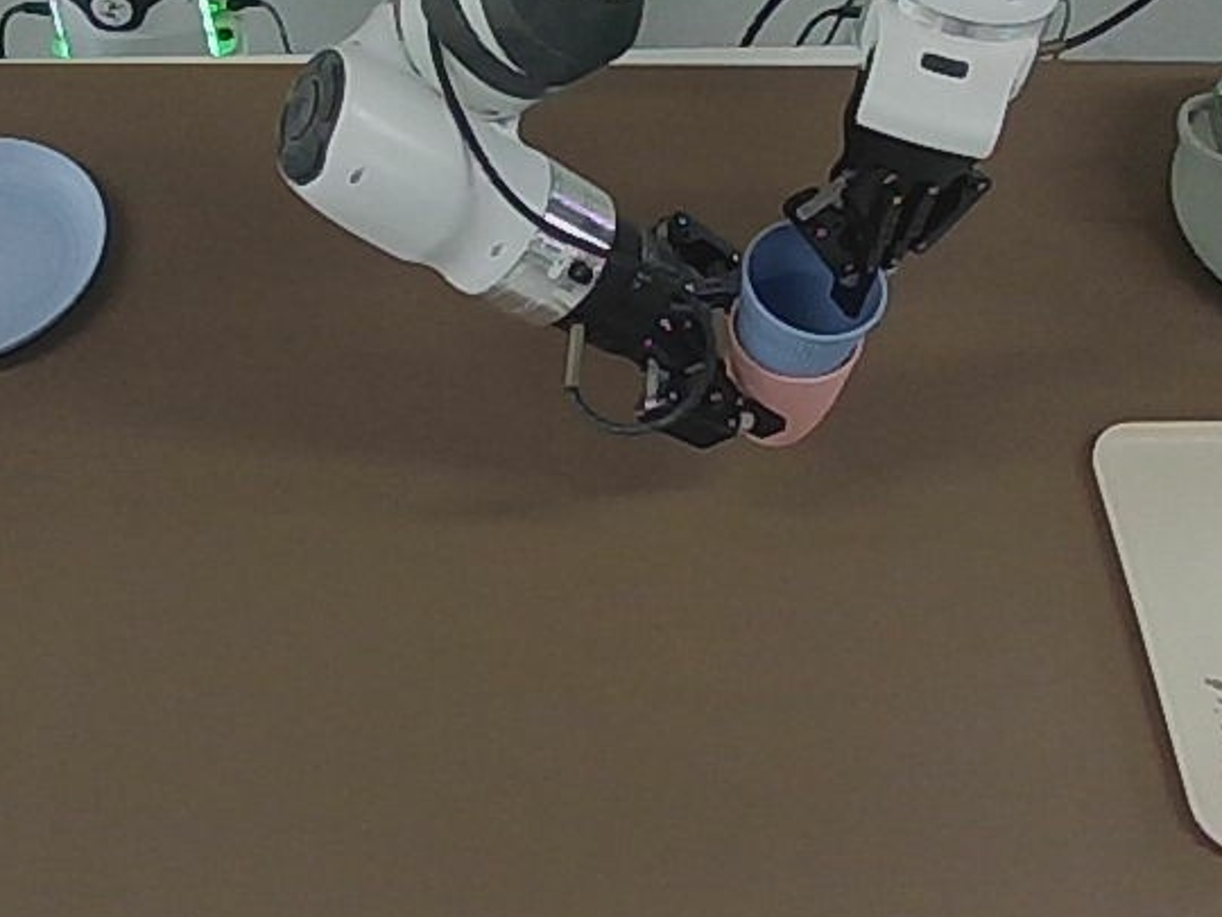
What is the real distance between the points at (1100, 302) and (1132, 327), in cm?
3.2
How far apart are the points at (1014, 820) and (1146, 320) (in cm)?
42.1
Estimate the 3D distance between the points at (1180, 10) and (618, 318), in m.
1.635
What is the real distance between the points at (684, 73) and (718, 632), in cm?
53.0
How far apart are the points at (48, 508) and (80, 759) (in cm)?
18.5
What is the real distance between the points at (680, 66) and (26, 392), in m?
0.616
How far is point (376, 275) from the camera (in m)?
1.108
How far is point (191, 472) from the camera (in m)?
0.996
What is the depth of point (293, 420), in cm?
102.2
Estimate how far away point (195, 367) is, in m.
1.047
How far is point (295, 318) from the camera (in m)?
1.076
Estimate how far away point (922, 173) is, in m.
0.712
